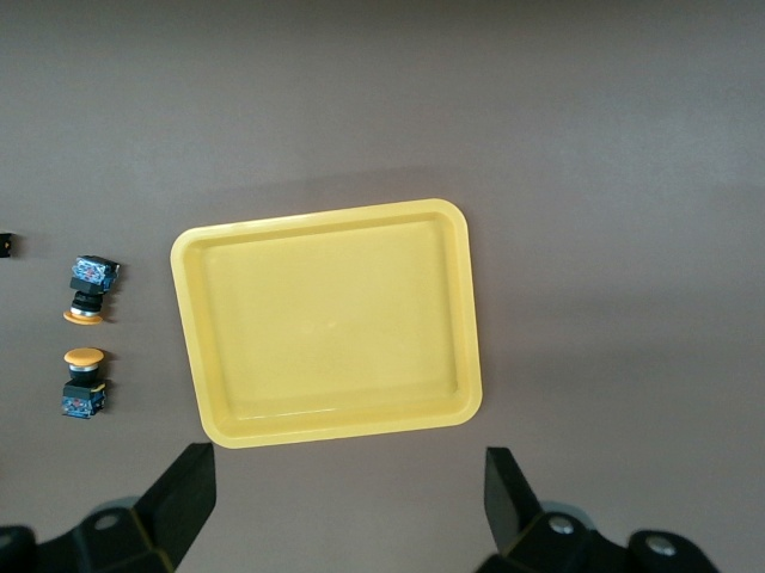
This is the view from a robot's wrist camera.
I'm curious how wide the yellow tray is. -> Around 336 mm across.
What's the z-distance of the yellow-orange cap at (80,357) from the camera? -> It's 541 mm away.
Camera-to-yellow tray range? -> 554 mm from the camera.
